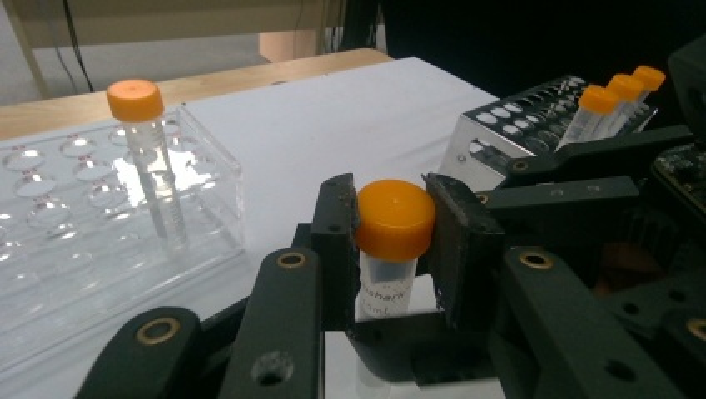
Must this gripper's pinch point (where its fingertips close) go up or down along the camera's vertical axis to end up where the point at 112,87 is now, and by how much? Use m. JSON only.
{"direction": "up", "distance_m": 0.051}

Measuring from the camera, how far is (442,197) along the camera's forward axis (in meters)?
0.099

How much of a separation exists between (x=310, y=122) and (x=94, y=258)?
0.262 meters

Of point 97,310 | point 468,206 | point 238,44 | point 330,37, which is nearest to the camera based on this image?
point 468,206

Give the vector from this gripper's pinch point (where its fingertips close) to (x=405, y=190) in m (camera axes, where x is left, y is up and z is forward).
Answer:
(-0.007, 0.005, 0.007)

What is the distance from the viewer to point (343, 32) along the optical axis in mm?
1507

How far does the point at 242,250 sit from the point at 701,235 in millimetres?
233

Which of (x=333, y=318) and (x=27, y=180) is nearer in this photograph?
(x=333, y=318)

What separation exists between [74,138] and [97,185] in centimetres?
4.9

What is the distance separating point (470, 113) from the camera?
1.017 ft

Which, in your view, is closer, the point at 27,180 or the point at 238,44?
the point at 27,180

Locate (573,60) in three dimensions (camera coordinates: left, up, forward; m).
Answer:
(-0.571, 0.360, 0.926)

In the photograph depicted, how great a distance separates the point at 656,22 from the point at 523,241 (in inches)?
37.74

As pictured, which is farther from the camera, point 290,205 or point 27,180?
point 290,205

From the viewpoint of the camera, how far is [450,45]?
1229 millimetres

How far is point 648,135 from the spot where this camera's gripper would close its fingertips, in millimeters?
91

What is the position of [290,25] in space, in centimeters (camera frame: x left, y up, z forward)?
(28.0, 78.7, 162.6)

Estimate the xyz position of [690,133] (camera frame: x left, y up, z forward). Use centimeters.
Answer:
(-11.0, 2.1, 11.7)

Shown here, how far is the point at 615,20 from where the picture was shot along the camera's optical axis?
2.703 feet

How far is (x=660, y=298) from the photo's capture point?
0.082 metres

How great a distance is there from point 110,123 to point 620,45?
102.5 centimetres

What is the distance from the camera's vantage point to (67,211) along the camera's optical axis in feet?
0.539

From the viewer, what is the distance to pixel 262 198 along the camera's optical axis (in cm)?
29.6

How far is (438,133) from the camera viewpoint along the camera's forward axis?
0.428 metres

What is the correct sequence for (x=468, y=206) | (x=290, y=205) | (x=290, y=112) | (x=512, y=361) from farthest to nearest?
(x=290, y=112)
(x=290, y=205)
(x=468, y=206)
(x=512, y=361)

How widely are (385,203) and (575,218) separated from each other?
62 millimetres

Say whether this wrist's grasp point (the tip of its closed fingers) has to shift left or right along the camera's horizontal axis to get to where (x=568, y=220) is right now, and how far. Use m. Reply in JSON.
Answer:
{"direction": "right", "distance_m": 0.061}
